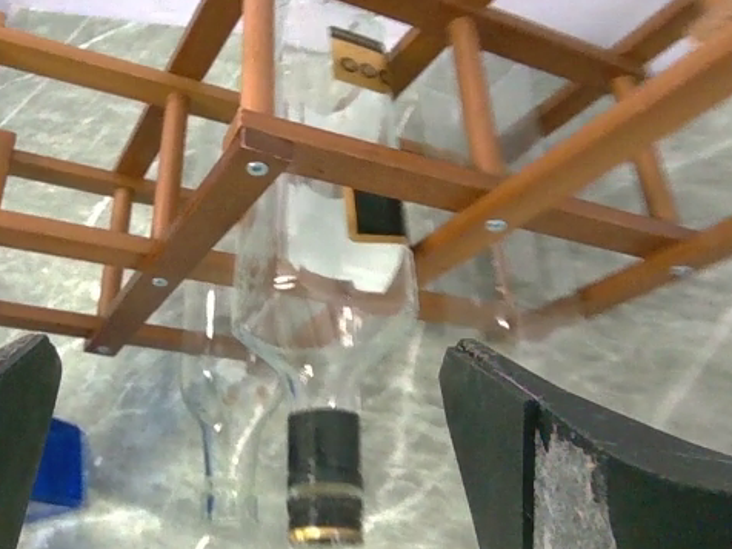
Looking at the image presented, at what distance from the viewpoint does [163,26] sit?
0.632m

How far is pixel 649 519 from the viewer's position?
2.83 inches

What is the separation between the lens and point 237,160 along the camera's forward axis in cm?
23.0

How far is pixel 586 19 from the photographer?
17.78 inches

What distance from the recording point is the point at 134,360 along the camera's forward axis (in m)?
0.474

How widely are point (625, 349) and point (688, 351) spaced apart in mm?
31

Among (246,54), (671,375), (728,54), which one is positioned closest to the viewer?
(728,54)

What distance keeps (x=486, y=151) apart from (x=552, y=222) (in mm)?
42

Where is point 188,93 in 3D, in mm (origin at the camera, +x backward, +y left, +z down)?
(-353, 97, -99)

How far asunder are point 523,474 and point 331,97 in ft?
0.772

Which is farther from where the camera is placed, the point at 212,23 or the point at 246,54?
the point at 212,23

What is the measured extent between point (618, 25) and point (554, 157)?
0.248 metres

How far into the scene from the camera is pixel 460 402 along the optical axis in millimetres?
139

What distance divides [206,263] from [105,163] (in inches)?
12.26

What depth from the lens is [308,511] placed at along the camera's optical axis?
0.244 m

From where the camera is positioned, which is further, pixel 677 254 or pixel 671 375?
pixel 671 375

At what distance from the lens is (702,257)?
1.050 ft

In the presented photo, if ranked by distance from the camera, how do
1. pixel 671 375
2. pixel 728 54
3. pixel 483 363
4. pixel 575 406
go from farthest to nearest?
pixel 671 375 → pixel 728 54 → pixel 483 363 → pixel 575 406

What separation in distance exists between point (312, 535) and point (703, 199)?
0.321 m

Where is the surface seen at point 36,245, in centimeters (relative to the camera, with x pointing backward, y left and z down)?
(-28.7, 15.1, -1.3)

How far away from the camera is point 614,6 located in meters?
0.437

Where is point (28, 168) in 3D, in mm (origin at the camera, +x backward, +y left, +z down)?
(-404, 218, -69)

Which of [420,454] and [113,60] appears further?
[420,454]
